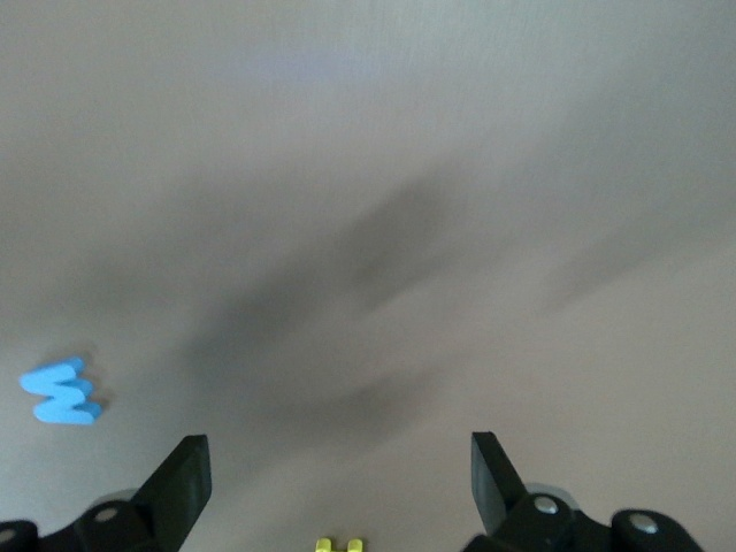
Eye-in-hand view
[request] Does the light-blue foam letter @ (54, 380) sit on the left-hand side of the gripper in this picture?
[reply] Yes
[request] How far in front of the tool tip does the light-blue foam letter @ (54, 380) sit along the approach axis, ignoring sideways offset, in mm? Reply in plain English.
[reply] Ignoring sideways offset, the light-blue foam letter @ (54, 380) is ahead of the fingertips along the tool axis by 69 millimeters.
